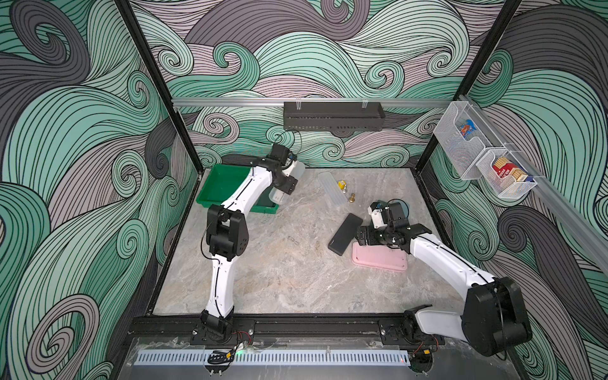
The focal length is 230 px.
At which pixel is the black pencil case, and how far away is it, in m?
(339, 244), 0.926 m
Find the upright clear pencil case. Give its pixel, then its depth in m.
(331, 187), 1.136 m
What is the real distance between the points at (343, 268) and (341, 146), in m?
0.600
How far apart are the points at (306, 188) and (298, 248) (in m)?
0.326
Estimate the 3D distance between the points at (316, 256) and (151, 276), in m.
0.635
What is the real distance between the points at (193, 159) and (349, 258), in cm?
90.5
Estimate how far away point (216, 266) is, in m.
0.599
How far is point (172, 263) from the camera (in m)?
0.905
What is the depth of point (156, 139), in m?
0.908
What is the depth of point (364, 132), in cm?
111.4
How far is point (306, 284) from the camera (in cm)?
85.2
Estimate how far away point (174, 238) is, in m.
1.028
